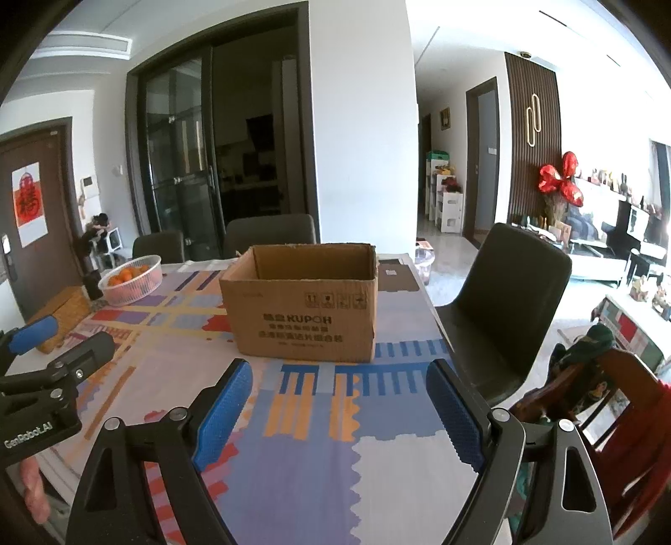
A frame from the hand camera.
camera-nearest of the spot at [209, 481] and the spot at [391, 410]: spot at [209, 481]
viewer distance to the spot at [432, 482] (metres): 0.22
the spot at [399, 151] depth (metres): 1.30
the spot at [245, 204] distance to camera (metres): 2.00
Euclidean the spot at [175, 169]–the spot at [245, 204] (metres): 0.69
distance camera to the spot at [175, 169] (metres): 1.51
